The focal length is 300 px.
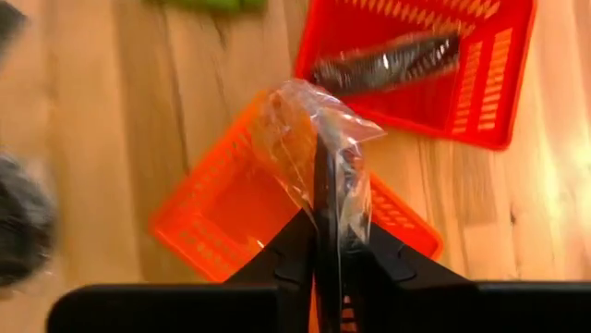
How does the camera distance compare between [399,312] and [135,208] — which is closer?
[399,312]

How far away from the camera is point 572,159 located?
0.847 feet

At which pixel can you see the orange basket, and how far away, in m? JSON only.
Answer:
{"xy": [199, 218], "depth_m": 0.212}

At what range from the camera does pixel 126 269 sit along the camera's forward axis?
20.4 cm

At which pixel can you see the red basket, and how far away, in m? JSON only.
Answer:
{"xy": [499, 83], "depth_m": 0.203}

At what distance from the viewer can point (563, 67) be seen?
10.38 inches

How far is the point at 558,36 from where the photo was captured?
10.44 inches

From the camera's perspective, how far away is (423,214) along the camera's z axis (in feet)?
0.78

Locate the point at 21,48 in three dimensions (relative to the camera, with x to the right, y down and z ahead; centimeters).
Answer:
(-19.4, -8.2, 20.5)

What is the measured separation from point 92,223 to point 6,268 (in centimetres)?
5.4

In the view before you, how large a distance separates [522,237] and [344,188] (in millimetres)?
252

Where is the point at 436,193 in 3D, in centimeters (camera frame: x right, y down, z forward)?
(10.8, 2.2, 23.9)

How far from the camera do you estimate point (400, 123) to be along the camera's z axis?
192 millimetres

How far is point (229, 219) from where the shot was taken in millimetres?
214

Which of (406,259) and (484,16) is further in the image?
(484,16)

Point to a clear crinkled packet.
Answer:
[347, 141]

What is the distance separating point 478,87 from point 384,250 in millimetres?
199

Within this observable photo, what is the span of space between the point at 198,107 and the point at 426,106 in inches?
6.94

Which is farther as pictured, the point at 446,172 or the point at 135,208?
the point at 446,172

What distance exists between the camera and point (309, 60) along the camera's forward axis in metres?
0.22
